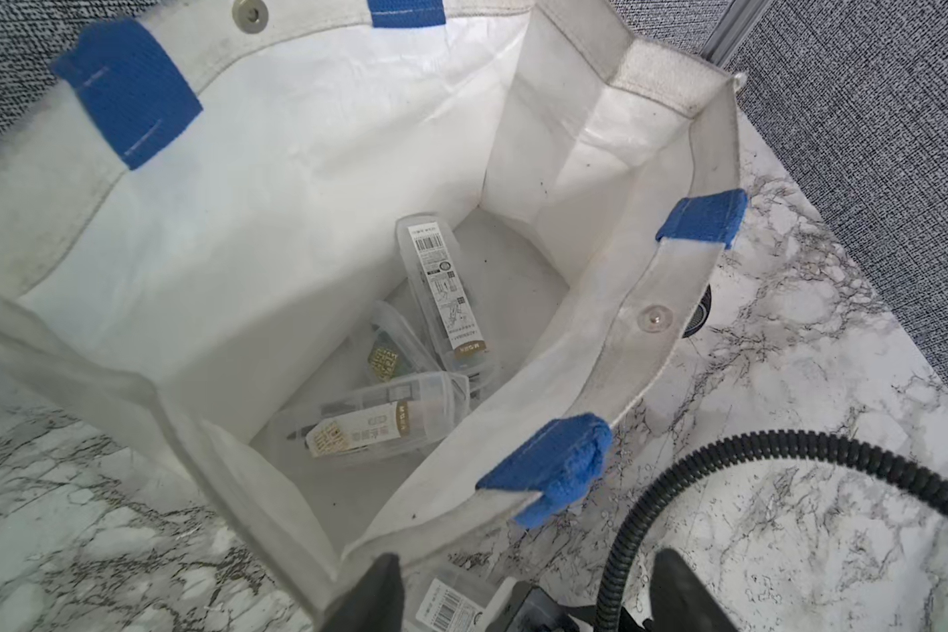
(1) What is the separation between the fingertips and the off-white canvas bag at <279, 186>? I need it in mm.
Solution: 236mm
